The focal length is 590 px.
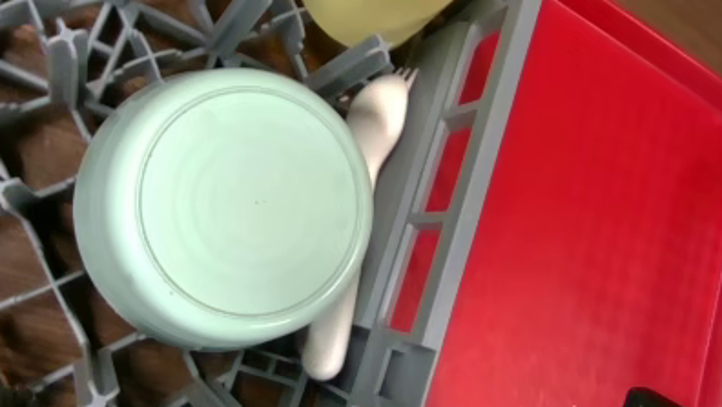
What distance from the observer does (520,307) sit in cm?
37.4

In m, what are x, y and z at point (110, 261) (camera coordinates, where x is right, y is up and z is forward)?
(-0.085, -0.020, 0.195)

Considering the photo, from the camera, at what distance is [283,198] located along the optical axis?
211mm

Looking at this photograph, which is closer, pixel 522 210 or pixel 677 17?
pixel 522 210

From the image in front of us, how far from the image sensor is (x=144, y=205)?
0.628ft

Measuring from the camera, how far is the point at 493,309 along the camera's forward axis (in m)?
0.365

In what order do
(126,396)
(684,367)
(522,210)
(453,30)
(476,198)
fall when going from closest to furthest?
(476,198) < (126,396) < (453,30) < (522,210) < (684,367)

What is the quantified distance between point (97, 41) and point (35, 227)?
0.088m

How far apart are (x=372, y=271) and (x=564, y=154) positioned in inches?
7.47

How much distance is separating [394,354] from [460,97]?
0.127 meters

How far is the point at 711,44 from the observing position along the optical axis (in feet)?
1.561

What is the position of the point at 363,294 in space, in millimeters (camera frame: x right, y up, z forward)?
(1, -42, 274)

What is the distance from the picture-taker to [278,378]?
0.290 meters

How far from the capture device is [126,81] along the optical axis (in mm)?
269

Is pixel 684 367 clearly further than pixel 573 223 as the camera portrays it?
Yes

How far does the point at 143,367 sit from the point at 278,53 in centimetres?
16.9

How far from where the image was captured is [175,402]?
0.274 m

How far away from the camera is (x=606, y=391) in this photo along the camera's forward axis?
0.401m

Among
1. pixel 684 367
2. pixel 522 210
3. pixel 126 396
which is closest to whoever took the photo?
pixel 126 396

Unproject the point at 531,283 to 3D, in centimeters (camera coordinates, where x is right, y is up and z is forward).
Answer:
(10.7, -5.1, 37.9)

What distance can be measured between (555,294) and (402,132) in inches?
6.47

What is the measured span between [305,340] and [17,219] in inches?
5.49

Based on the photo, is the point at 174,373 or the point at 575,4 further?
the point at 575,4
